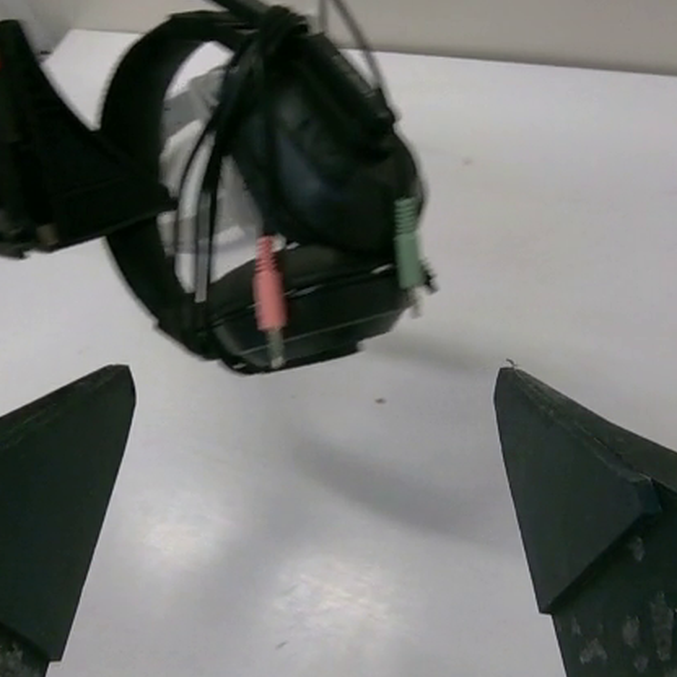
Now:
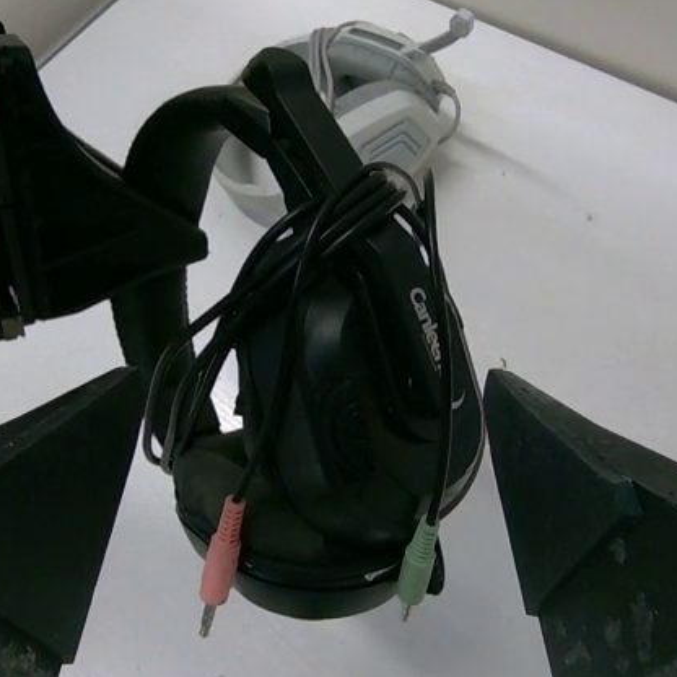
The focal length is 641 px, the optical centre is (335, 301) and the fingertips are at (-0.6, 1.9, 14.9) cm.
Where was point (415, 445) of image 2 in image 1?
[379, 162]
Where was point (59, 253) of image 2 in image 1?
[65, 187]
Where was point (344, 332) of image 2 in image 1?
[302, 100]
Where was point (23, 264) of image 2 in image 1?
[40, 193]
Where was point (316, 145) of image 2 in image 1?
out of view
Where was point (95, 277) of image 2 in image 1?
[93, 213]
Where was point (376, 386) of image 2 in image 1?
[337, 134]
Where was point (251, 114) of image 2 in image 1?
[193, 16]
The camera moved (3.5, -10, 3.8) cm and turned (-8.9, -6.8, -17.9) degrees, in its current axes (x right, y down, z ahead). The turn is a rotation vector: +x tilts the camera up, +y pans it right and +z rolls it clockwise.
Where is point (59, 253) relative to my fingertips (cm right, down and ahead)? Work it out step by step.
Same point in image 1: (65, 187)
Lens distortion: small
With the camera's turn undone = (65, 187) rotated by (8.9, 6.8, 17.9) degrees = (202, 20)
Disparity in y = 20 - 253 = -233 px
Pixels from centre = 20 - 301 = -281 px
Depth = (focal length * move down - pixels from centre * move ahead) / disparity = (641 * (-10) - (-281) * 3.8) / (-233) = (-6410 - (-1067.8)) / (-233) = -5342.2 / (-233) = 22.9 cm
Right of the camera = (x - centre x) * depth / focal length = (59 - 335) * 22.9 / 641 = -9.9 cm
Down from the camera = (y - centre y) * depth / focal length = (253 - 301) * 22.9 / 641 = -1.7 cm
Offset = (right, down, depth) - fingertips = (-9.9, -1.7, 22.9) - (-0.6, 1.9, 14.9) = (-9.3, -3.6, 8.0) cm
Is that point where the fingertips would close? no
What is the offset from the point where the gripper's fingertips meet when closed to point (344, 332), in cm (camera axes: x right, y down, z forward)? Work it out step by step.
Same point in image 1: (302, 100)
Lens distortion: small
With the camera's turn undone = (302, 100) rotated by (8.9, 6.8, 17.9) degrees = (462, -4)
Disparity in y = -4 - 332 = -336 px
Pixels from centre = -4 - 301 = -305 px
Depth = (focal length * move down - pixels from centre * move ahead) / disparity = (641 * (-10) - (-305) * 3.8) / (-336) = (-6410 - (-1159)) / (-336) = -5251 / (-336) = 15.6 cm
Right of the camera = (x - centre x) * depth / focal length = (344 - 335) * 15.6 / 641 = 0.2 cm
Down from the camera = (y - centre y) * depth / focal length = (332 - 301) * 15.6 / 641 = 0.8 cm
Offset = (right, down, depth) - fingertips = (0.2, 0.8, 15.6) - (-0.6, 1.9, 14.9) = (0.8, -1.1, 0.7) cm
Is that point where the fingertips would close? maybe
